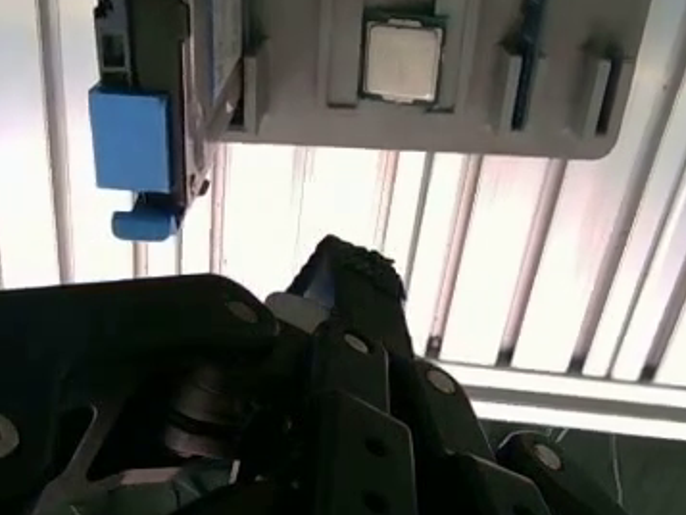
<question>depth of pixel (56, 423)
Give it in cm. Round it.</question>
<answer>8 centimetres</answer>
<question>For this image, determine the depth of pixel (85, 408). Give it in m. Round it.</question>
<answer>0.09 metres</answer>
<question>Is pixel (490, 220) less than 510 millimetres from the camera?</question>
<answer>yes</answer>
